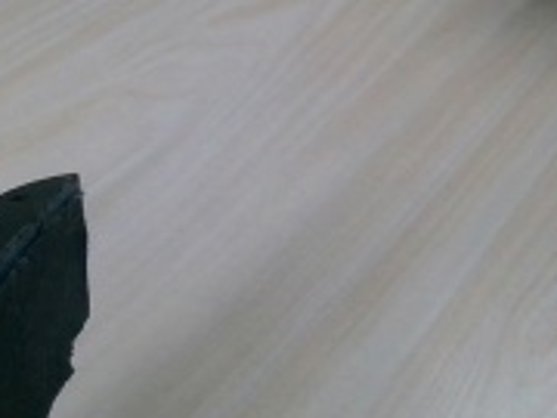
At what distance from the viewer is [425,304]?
247mm

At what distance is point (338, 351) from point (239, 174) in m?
0.076

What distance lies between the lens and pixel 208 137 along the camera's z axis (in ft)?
0.865

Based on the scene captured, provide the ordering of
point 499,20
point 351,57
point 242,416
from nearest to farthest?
point 242,416 → point 351,57 → point 499,20

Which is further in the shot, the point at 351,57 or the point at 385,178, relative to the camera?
the point at 351,57

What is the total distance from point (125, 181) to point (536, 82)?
19.8 cm

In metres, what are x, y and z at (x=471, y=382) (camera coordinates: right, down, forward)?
(0.067, 0.060, 0.236)

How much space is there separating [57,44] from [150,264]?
0.105m

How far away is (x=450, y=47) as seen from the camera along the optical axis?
0.315m

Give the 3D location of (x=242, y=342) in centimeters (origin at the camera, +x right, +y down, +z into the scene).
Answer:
(-1.2, 4.4, 22.6)

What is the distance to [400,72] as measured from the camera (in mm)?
301

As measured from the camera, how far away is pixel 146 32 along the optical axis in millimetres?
283

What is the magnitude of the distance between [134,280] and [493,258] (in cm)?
13.6

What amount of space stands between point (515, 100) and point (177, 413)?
0.203 metres

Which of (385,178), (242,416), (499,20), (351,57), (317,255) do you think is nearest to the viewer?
(242,416)

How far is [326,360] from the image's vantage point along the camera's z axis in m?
0.229

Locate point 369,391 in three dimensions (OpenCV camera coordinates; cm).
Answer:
(3.0, 6.0, 22.7)

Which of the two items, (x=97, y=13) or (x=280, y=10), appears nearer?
(x=97, y=13)

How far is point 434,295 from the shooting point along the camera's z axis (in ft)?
0.818

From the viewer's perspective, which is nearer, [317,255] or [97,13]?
[317,255]

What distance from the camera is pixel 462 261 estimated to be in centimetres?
25.8

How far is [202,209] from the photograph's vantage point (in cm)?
24.8

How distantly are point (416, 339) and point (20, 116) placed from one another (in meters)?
0.167
